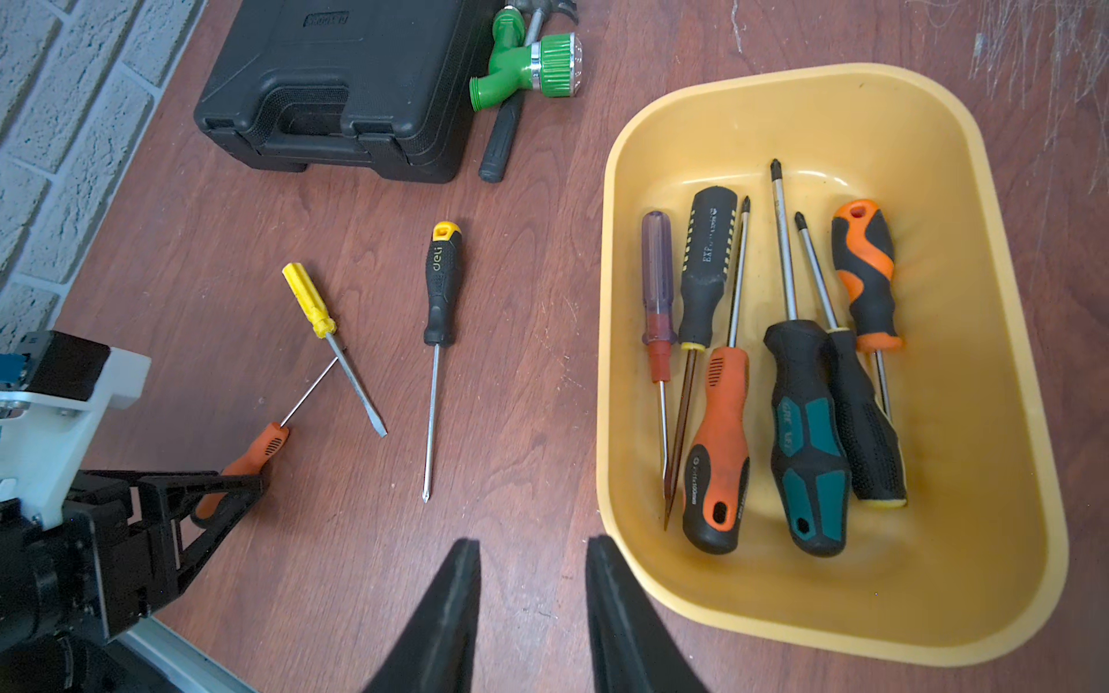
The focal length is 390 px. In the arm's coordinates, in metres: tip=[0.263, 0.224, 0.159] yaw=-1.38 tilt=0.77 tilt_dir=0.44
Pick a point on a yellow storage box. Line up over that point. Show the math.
Yellow storage box: at (960, 418)
Spot straight below the gripper: (595, 500)
Gap right in the picture: about 0.167 m
Gap up in the picture: about 0.040 m
Picture right, in the arm's axes = (cos(yaw), sin(yaw)) = (cos(-1.38), sin(-1.38)) = (0.190, -0.982)
Picture up, in the arm's axes = (-sin(yaw), cos(yaw)) = (0.982, 0.190)
Move = gap right * picture right + gap up * picture up = 0.167 * (0.190, -0.982) + 0.040 * (0.982, 0.190) = (0.071, -0.156) m
New position = tip + move = (0.263, 0.224) + (0.071, -0.156) = (0.334, 0.068) m
Length of the move = sqrt(0.071^2 + (-0.156)^2) = 0.171 m
Lined up before moving (within 0.02 m)? 0.171 >= 0.02, so no
